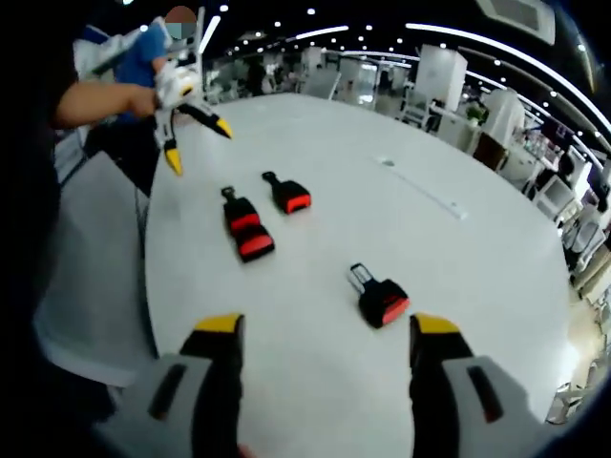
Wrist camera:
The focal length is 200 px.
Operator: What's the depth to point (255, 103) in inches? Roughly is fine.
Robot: 48 in
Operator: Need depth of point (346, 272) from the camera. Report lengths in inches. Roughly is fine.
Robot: 11 in
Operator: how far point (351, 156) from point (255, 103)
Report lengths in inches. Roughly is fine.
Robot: 44 in
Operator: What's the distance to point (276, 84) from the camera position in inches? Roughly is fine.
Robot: 153 in
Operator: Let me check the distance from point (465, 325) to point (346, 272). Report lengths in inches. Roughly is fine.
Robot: 8 in
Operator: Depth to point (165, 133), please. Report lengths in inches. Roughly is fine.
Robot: 10 in
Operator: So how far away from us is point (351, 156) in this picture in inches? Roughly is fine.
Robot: 22 in
